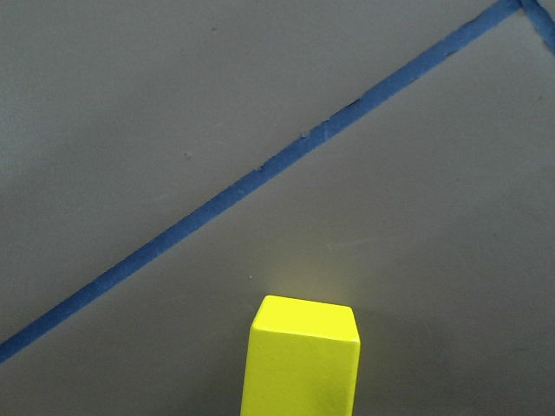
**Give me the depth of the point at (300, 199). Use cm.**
That's 22.3 centimetres.

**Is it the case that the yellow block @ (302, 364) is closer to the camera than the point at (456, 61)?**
yep

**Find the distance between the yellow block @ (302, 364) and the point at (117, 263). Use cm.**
Somewhere around 12.4 centimetres.

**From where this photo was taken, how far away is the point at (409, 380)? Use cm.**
The depth is 22.3 centimetres.

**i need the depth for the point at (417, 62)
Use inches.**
Roughly 8.4 inches.

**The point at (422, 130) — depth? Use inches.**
Looks like 8.5 inches.

